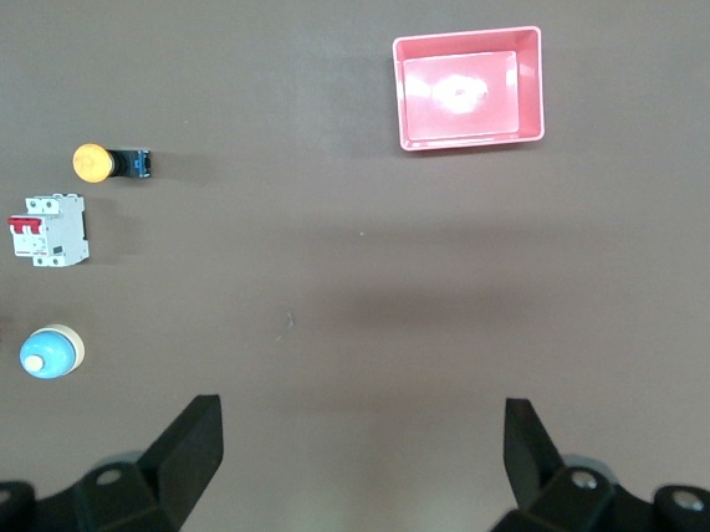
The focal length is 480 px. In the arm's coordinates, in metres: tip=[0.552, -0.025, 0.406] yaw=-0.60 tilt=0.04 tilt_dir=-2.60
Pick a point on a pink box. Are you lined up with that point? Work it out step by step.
Pink box: at (469, 87)
Spot straight below the gripper: (393, 232)
Offset right in the image: about 0.087 m
Offset up in the image: about 0.163 m
Image right, in the arm's axes = (cos(yaw), sin(yaw)) = (cos(-0.60), sin(-0.60)) = (0.825, -0.565)
Image up, in the arm's axes = (-sin(yaw), cos(yaw)) = (0.565, 0.825)
Move = offset right * image right + offset up * image up = 0.087 * (0.825, -0.565) + 0.163 * (0.565, 0.825) = (0.164, 0.085) m
New position = tip + move = (0.552, -0.025) + (0.164, 0.085) = (0.716, 0.060) m
Distance to move = sqrt(0.164^2 + 0.085^2) = 0.185 m
Lined up (within 0.02 m)? 0.185 >= 0.02, so no
